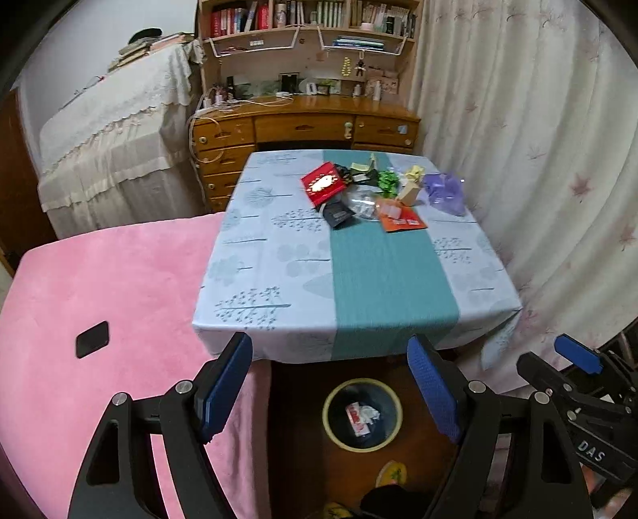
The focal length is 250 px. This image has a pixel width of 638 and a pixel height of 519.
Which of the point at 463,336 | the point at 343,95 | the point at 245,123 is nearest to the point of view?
the point at 463,336

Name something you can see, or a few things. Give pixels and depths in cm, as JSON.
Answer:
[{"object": "pink blanket", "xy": [117, 304], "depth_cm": 55.0}, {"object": "black packet", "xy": [339, 216], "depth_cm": 55.1}, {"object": "orange wrapper", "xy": [401, 220], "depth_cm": 56.4}, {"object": "red-and-white wrapper", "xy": [357, 417], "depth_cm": 81.2}, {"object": "purple bag", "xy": [446, 192], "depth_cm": 57.9}, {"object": "table", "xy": [277, 256], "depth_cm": 49.5}]

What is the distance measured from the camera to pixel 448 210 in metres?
0.598

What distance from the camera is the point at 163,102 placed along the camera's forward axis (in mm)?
950

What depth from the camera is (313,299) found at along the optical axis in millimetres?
426

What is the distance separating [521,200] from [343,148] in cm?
94.6

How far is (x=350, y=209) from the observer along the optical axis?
1.849ft

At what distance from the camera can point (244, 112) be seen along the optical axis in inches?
42.62

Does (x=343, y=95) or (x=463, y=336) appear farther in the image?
(x=343, y=95)

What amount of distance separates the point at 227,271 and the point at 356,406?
2.434ft

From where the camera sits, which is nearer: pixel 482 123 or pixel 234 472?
pixel 234 472

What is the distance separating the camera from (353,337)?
1.370ft

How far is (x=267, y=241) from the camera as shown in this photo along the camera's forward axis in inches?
20.67

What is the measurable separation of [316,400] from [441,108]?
1.384 meters

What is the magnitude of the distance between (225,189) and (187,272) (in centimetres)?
91.9

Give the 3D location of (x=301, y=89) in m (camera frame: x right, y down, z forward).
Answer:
(-0.122, -1.124, 1.355)

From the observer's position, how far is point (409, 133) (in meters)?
1.154

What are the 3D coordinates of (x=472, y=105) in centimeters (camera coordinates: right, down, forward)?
(57.3, -59.6, 66.9)
